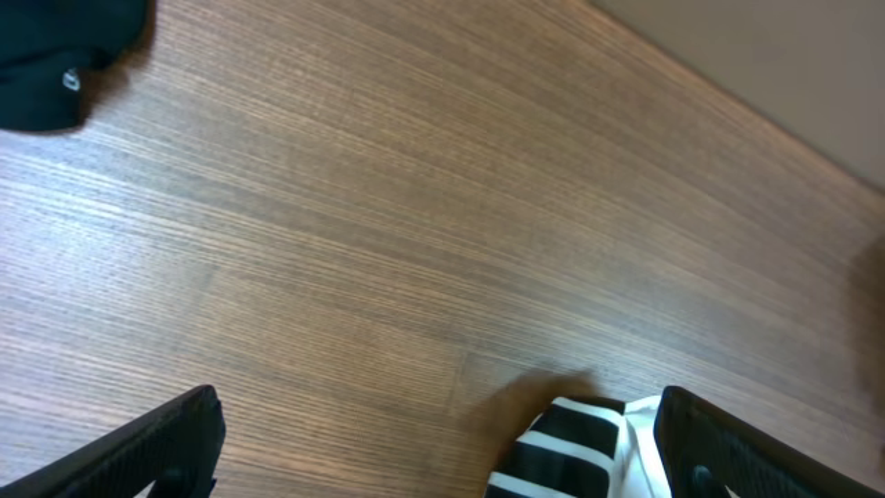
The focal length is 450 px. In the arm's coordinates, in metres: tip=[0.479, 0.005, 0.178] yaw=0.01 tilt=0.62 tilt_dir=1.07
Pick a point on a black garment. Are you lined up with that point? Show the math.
Black garment: at (62, 35)
Where the gripper would land if lowered straight down: (339, 327)
Gap right in the image ≈ -0.139 m
Gap up in the image ≈ 0.145 m
Image right, in the arm's axes = (cos(yaw), sin(yaw)) = (cos(0.01), sin(0.01)) = (1.000, 0.010)
Image up, in the arm's axes = (-sin(yaw), cos(yaw)) = (-0.010, 1.000)
Move = gap right · image right + gap up · image up = -0.139 · (1.000, 0.010) + 0.145 · (-0.010, 1.000) = (-0.140, 0.144) m
New position = tip + move = (0.479, 0.005) + (-0.140, 0.144) = (0.339, 0.149) m
Length of the move = √((-0.140)² + 0.144²) = 0.201 m
Lined up (within 0.02 m)? 0.201 ≥ 0.02, so no
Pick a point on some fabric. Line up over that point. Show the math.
Fabric: at (585, 450)
Where the gripper would land if lowered straight down: (339, 327)
Gap right in the image ≈ 0.135 m
Gap up in the image ≈ -0.069 m
Image right, in the arm's axes = (cos(yaw), sin(yaw)) = (cos(0.01), sin(0.01)) = (1.000, 0.010)
Image up, in the arm's axes = (-sin(yaw), cos(yaw)) = (-0.010, 1.000)
Move = gap right · image right + gap up · image up = 0.135 · (1.000, 0.010) + (-0.069) · (-0.010, 1.000) = (0.136, -0.068) m
New position = tip + move = (0.479, 0.005) + (0.136, -0.068) = (0.615, -0.063) m
Length of the move = √(0.136² + (-0.068)²) = 0.152 m
Lined up already (within 0.02 m)? 0.152 ≥ 0.02, so no
